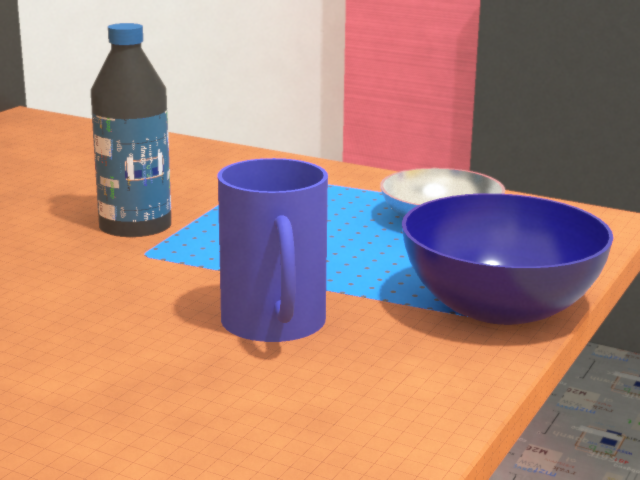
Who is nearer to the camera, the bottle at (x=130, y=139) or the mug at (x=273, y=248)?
mug
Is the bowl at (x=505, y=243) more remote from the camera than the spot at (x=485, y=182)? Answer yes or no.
no
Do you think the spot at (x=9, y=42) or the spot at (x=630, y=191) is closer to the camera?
spot at (x=9, y=42)
